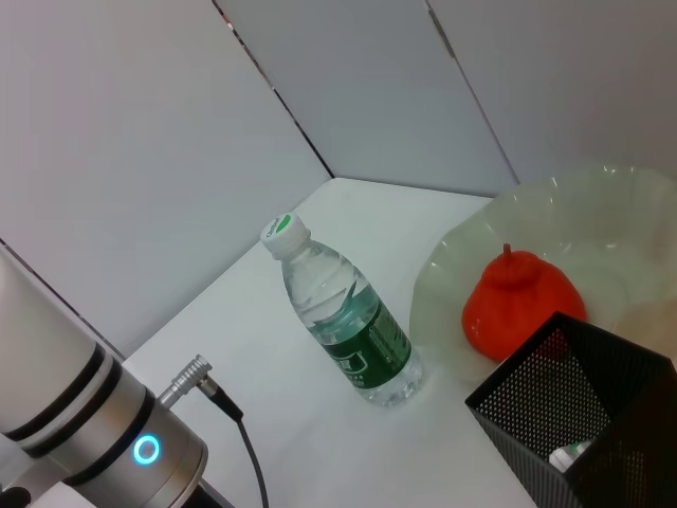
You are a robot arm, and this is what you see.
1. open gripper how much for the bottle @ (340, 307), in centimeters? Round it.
Roughly 6 centimeters.
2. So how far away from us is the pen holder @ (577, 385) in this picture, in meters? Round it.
About 0.36 meters.
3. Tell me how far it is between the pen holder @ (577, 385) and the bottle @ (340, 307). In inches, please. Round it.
Best guess: 7 inches.
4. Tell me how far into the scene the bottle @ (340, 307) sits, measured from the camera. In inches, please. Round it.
Maybe 19 inches.
